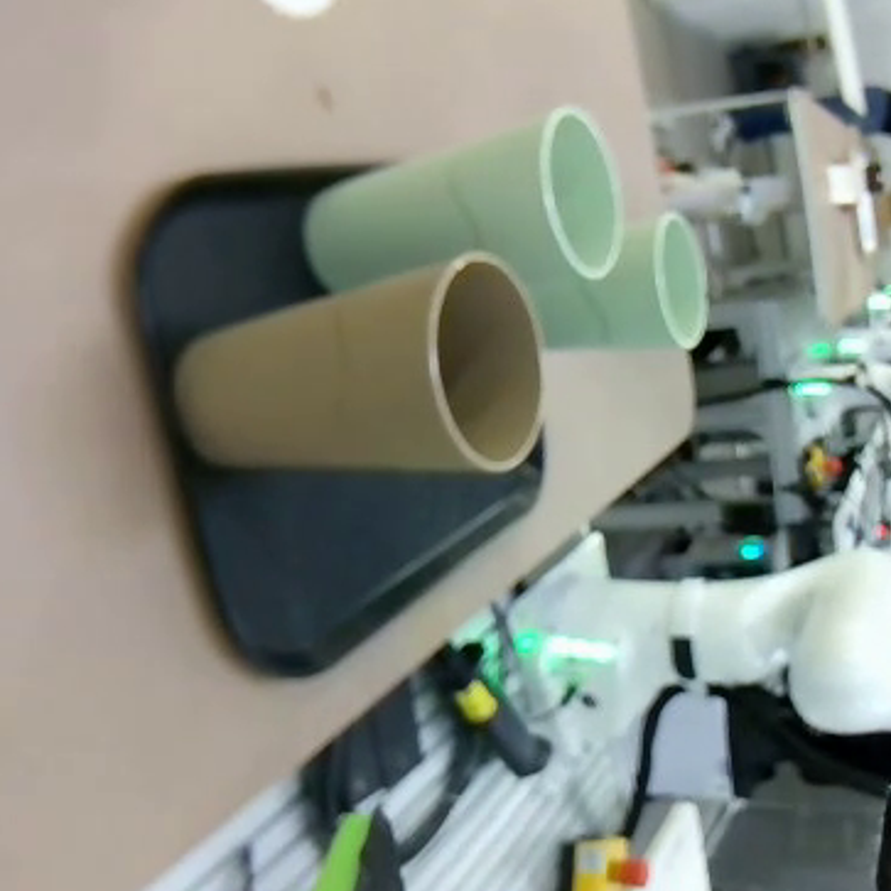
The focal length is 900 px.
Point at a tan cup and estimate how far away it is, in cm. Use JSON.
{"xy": [406, 371], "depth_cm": 31.4}
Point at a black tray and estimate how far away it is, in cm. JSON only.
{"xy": [312, 555], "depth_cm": 47.5}
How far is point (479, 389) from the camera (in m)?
0.387
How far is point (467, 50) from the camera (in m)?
0.621
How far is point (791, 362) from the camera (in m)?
2.276
